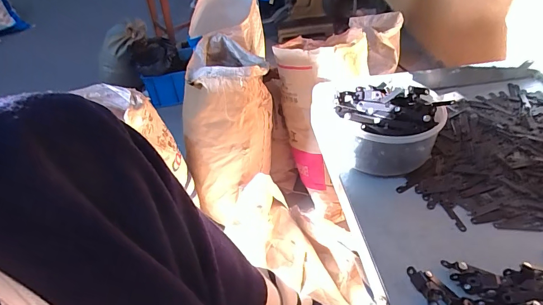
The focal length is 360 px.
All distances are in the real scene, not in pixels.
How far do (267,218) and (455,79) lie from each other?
2.314 ft

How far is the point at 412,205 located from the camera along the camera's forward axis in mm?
434

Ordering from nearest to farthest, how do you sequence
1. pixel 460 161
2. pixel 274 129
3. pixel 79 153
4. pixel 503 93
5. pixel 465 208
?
pixel 79 153
pixel 465 208
pixel 460 161
pixel 503 93
pixel 274 129

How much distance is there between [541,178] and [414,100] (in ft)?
0.59

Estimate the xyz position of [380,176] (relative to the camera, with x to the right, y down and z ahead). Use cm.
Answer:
(14.3, 3.2, 47.2)

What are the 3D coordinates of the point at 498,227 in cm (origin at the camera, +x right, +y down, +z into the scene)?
(25.3, 8.4, 40.3)

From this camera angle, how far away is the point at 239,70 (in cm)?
111.0

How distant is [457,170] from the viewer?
0.47 m

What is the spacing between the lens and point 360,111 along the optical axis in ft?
1.57

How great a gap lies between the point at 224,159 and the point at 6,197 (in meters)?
1.09

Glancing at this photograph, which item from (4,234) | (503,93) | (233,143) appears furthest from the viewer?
(233,143)

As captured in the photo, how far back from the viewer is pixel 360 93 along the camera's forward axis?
19.94 inches

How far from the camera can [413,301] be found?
34.3 cm

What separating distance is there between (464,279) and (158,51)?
2112 mm

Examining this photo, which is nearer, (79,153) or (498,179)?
(79,153)

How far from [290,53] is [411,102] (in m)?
0.86

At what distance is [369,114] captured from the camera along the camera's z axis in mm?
467

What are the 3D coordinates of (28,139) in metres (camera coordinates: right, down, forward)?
(-0.115, -0.006, 0.170)

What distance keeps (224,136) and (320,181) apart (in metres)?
0.47

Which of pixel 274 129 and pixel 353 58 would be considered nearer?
pixel 353 58

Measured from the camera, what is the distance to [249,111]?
1.21 metres

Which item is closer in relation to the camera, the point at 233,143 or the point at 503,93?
the point at 503,93

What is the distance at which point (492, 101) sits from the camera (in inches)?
23.21
